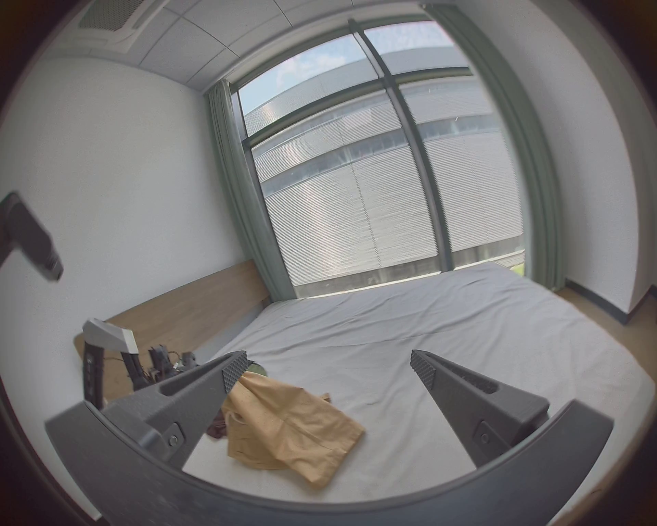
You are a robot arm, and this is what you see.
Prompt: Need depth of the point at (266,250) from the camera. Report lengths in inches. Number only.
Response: 60.8

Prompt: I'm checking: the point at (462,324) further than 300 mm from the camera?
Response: yes

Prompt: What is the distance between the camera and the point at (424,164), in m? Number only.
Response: 1.078

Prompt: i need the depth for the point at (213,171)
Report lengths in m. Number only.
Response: 1.439

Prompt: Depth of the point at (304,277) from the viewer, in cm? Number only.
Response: 168.2

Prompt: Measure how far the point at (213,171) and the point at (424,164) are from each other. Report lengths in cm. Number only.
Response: 185.6

